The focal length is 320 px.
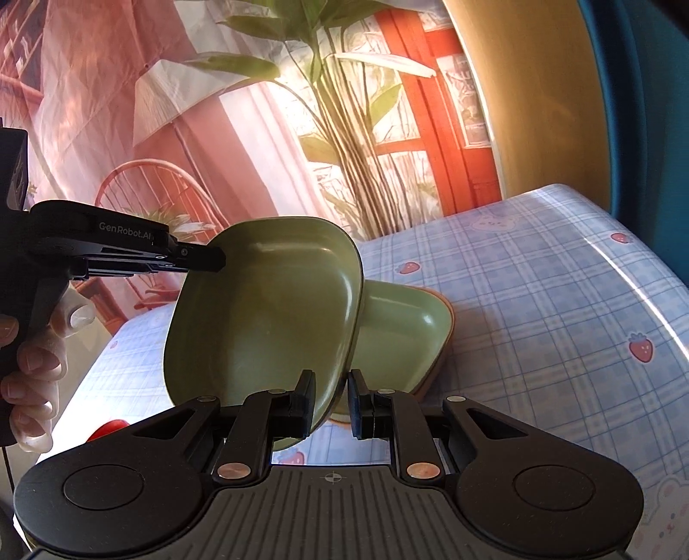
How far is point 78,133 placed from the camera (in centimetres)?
50.3

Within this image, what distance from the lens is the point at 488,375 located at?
0.22 metres

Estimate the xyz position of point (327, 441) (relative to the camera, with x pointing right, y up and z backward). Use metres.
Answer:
(-0.002, -0.110, -0.240)

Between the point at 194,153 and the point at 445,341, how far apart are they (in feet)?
1.76

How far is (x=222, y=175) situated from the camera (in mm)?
542

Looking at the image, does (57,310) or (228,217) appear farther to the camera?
(228,217)

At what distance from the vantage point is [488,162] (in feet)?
1.39

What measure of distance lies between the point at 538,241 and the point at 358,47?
1.195 feet

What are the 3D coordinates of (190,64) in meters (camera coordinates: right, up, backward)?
(-0.237, 0.403, -0.403)

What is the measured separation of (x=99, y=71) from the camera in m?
0.40

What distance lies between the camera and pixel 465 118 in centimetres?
39.5

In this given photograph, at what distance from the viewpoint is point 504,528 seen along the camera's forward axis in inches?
1.47

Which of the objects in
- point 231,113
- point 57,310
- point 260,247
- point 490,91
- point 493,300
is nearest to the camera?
point 57,310

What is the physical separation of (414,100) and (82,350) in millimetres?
1387

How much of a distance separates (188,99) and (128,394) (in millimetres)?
500

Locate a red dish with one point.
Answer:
(108, 429)

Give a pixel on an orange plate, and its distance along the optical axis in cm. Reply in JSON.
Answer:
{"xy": [448, 328], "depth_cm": 23.7}

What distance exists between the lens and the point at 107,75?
0.41 m

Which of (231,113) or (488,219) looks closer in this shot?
(488,219)
